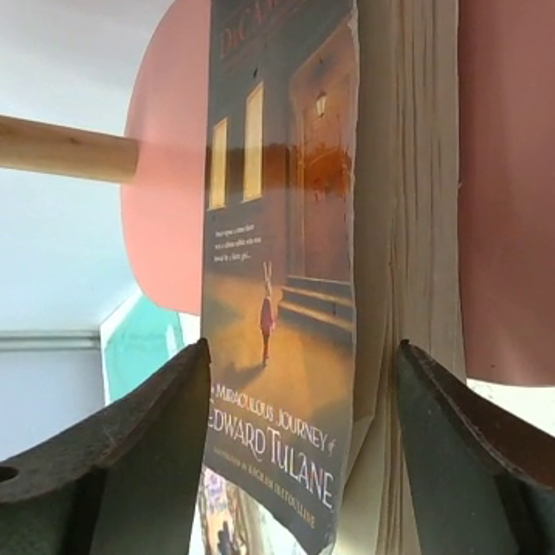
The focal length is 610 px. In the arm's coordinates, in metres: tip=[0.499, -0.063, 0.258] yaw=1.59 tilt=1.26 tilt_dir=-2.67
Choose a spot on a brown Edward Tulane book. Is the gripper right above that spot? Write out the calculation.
Brown Edward Tulane book: at (329, 19)
Spot straight below the gripper: (341, 360)
Offset right in the picture ≈ 0.004 m
Offset up in the picture ≈ 0.093 m
Picture right, in the arm's axes = (cos(yaw), sin(yaw)) = (cos(1.59), sin(1.59)) = (-0.019, 1.000)
Picture up, in the arm's axes = (-sin(yaw), cos(yaw)) = (-1.000, -0.019)
Move = offset right × picture right + offset up × picture up = 0.004 × (-0.019, 1.000) + 0.093 × (-1.000, -0.019) = (-0.093, 0.002) m
Target = tip + move = (0.499, -0.063) + (-0.093, 0.002) = (0.406, -0.061) m
Distance to move = √((-0.093)² + 0.002²) = 0.093 m
Lined up (within 0.02 m)? 0.093 ≥ 0.02, so no
